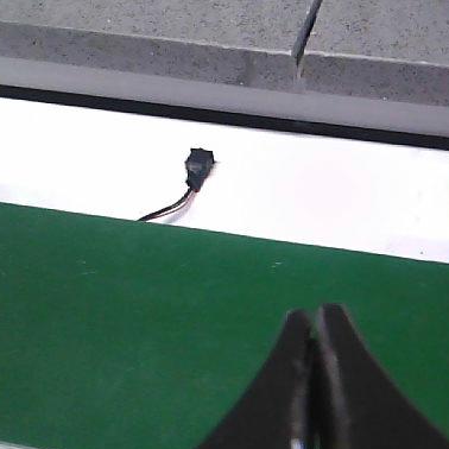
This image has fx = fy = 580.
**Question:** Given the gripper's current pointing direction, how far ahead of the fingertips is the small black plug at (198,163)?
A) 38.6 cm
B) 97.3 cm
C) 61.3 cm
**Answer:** A)

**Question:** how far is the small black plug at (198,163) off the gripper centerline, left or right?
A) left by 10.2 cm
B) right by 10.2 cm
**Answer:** A)

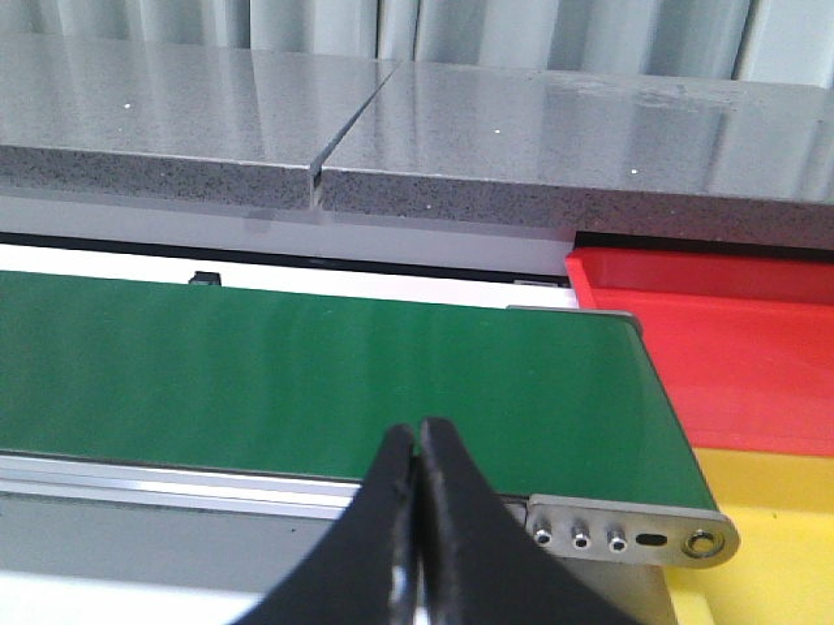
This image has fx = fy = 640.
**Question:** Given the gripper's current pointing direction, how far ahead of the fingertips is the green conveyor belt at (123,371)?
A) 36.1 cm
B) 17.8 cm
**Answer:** B)

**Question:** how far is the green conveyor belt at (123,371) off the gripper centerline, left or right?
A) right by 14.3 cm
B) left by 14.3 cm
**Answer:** B)

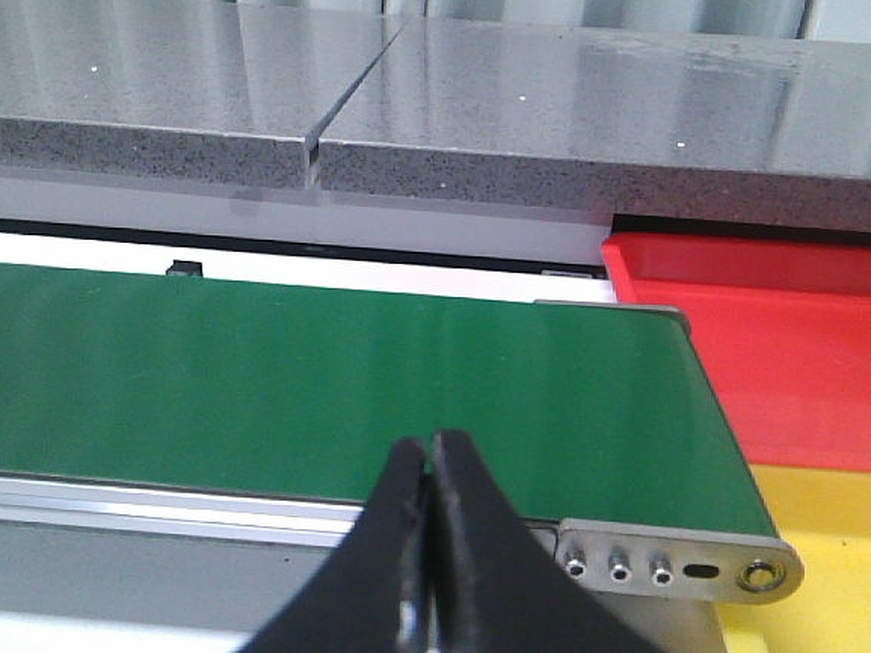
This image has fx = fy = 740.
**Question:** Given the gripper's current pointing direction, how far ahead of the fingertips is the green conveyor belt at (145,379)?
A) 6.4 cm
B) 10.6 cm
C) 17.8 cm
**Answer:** C)

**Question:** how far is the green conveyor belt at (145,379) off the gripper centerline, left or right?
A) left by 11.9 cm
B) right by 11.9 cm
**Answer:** A)

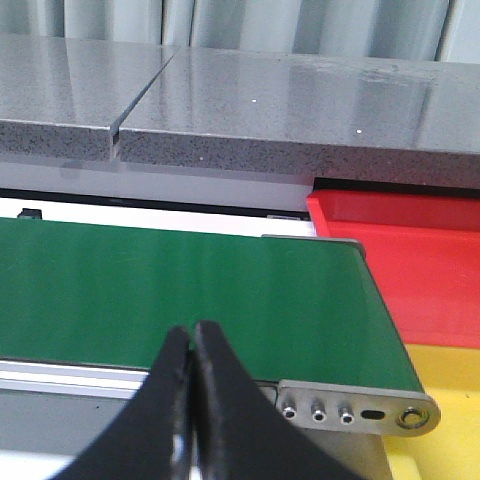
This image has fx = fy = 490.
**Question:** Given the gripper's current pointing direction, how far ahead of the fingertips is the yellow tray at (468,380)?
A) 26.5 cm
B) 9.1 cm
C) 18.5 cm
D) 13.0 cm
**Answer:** C)

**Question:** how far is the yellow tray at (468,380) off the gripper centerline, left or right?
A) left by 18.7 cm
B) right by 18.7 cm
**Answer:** B)

